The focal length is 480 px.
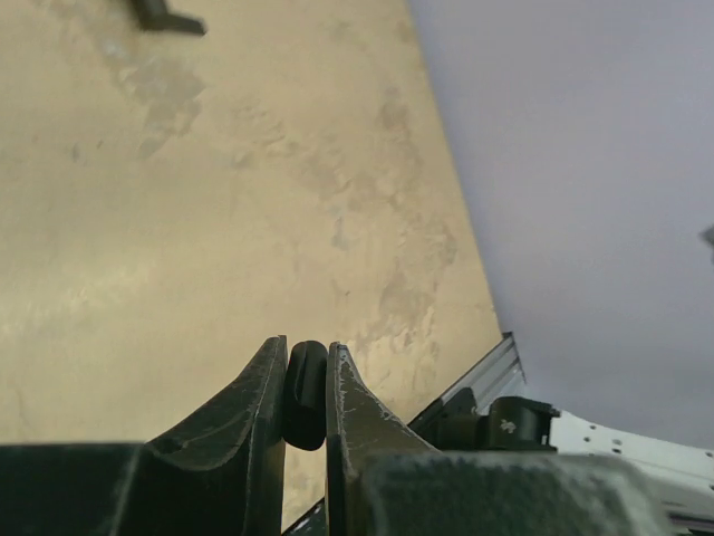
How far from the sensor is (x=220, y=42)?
0.498 meters

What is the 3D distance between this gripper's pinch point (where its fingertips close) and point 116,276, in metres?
0.284

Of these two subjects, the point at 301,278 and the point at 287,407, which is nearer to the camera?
the point at 287,407

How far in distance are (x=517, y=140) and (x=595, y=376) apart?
0.413m

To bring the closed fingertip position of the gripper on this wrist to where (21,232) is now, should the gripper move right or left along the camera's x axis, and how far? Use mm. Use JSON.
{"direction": "left", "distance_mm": 221}

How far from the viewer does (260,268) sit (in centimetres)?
48.3

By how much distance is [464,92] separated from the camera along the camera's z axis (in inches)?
32.82

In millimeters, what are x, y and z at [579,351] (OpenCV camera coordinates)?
(371, 139, 816)

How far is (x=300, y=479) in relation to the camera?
47.0 centimetres

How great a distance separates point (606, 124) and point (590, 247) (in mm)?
186

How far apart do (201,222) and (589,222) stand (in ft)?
1.976

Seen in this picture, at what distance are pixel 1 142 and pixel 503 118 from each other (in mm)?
706

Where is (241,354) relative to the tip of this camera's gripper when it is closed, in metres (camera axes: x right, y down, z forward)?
(-0.094, 0.056, 0.298)

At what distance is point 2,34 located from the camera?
340 mm

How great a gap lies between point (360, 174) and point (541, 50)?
1.199ft

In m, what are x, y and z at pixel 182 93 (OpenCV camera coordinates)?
(-0.167, -0.167, 0.450)

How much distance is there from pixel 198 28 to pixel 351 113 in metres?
0.239

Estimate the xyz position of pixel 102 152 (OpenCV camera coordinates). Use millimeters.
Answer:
(-208, -94, 379)

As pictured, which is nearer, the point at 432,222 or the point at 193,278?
the point at 193,278

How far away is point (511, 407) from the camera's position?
0.567m

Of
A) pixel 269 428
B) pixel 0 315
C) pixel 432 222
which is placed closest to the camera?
pixel 269 428

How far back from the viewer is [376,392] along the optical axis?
1.910 feet

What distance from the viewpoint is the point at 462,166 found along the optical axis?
86.6 cm

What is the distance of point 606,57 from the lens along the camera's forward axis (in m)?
0.703

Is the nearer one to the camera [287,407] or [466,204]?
[287,407]

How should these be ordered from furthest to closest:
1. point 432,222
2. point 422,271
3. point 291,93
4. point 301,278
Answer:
point 432,222 > point 422,271 > point 291,93 > point 301,278

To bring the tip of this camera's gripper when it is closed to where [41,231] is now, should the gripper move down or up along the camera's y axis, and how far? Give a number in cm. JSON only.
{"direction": "up", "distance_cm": 5.2}
